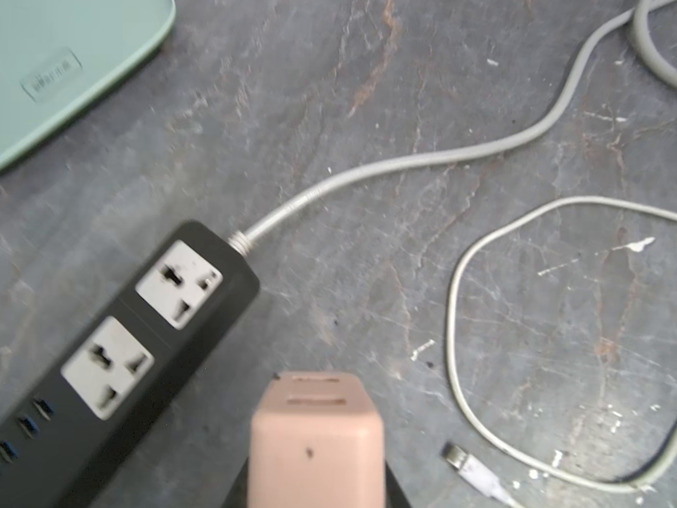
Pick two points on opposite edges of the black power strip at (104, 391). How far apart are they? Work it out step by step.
True span ≈ 5.5 cm
Edge pixels: (63, 354), (147, 430)
Apparent span = √((147 - 63)² + (430 - 354)²) = 113 px
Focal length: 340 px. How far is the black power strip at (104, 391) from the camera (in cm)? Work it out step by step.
Distance = focal length · true span / apparent span = 340 · 5.5 / 113 = 16.5 cm
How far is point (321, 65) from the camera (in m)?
0.263
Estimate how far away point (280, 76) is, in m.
0.263
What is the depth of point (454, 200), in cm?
20.9
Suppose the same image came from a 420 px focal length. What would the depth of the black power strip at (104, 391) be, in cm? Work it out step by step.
Distance = focal length · true span / apparent span = 420 · 5.5 / 113 = 20.4 cm
